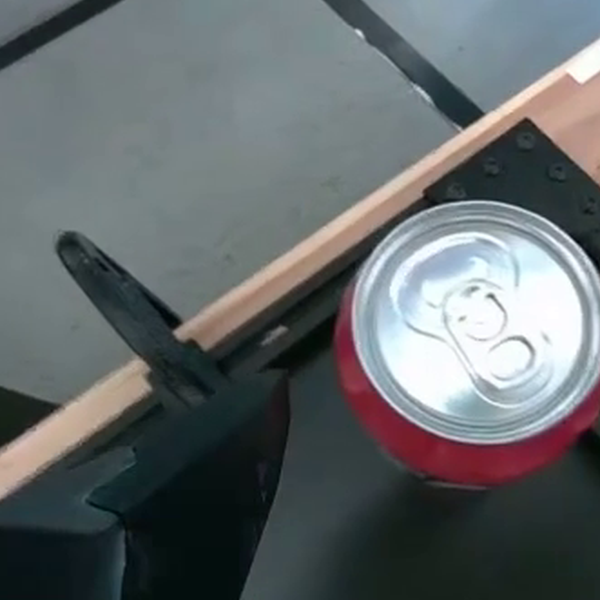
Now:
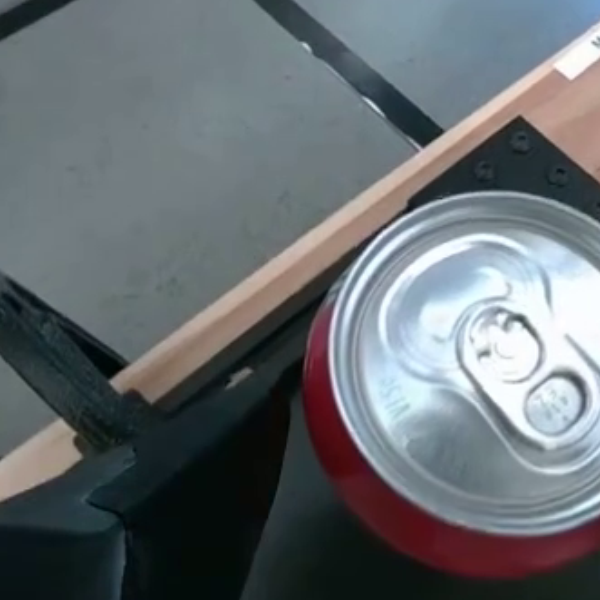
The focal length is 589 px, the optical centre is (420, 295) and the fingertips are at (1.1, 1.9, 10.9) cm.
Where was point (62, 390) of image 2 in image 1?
[139, 335]
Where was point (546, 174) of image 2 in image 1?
[547, 171]
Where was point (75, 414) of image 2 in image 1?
[149, 353]
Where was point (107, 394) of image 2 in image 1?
[171, 341]
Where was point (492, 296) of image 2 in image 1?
[474, 278]
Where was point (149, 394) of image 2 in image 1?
[204, 342]
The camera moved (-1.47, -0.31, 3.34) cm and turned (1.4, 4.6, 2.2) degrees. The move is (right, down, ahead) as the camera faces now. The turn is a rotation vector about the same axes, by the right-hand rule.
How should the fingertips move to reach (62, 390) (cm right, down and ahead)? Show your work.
Match in image 1: (139, 335)
Lens distortion: small
With the camera's turn undone = (139, 335) rotated by (-1.4, -4.6, -2.2) degrees = (80, 364)
Disparity in y = 364 − 390 = -26 px
Pixels from centre = 364 − 295 = 69 px
Depth = (focal length × move down − pixels from centre × move ahead) / disparity = (589 × (-0.31) − 69 × 3.34) / (-26) = (-182.59 − 230.46) / (-26) = -413.05 / (-26) = 15.9 cm
Right of the camera = (x − centre x) × depth / focal length = (62 − 420) × 15.9 / 589 = -9.7 cm
Down from the camera = (y − centre y) × depth / focal length = (390 − 295) × 15.9 / 589 = 2.6 cm
From the fingertips = (right, down, depth) − fingertips = (-9.7, 2.6, 15.9) − (1.1, 1.9, 10.9) = (-10.8, 0.7, 5.0) cm
Between the fingers? no
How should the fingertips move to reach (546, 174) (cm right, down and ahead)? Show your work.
Match in image 1: (547, 171)
Lens distortion: small
With the camera's turn undone = (547, 171) rotated by (-1.4, -4.6, -2.2) degrees = (493, 184)
Disparity in x = 493 − 546 = -53 px
Pixels from centre = 493 − 420 = 73 px
Depth = (focal length × move right − pixels from centre × move ahead) / disparity = (589 × (-1.47) − 73 × 3.34) / (-53) = (-865.83 − 243.82) / (-53) = -1109.65 / (-53) = 20.9 cm
Right of the camera = (x − centre x) × depth / focal length = (546 − 420) × 20.9 / 589 = 4.5 cm
Down from the camera = (y − centre y) × depth / focal length = (174 − 295) × 20.9 / 589 = -4.3 cm
From the fingertips = (right, down, depth) − fingertips = (4.5, -4.3, 20.9) − (1.1, 1.9, 10.9) = (3.4, -6.2, 10.0) cm
Between the fingers? no
